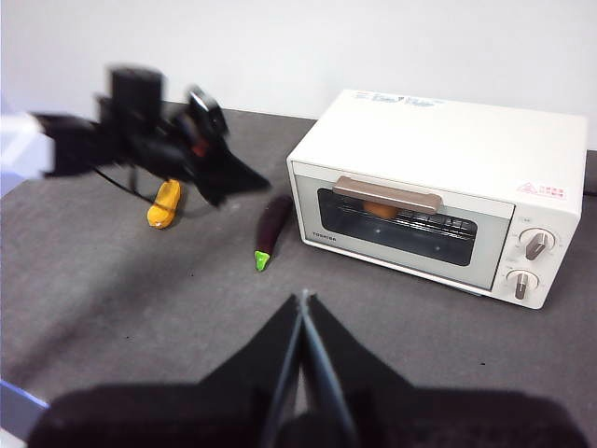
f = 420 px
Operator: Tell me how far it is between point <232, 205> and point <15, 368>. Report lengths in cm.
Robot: 42.9
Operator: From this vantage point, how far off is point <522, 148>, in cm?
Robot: 54.0
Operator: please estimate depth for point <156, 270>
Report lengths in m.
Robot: 0.727
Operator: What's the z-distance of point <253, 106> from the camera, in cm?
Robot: 107.1
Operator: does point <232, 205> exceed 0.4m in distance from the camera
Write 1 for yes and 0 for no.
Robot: 1
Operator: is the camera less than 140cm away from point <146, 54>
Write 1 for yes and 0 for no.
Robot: 1
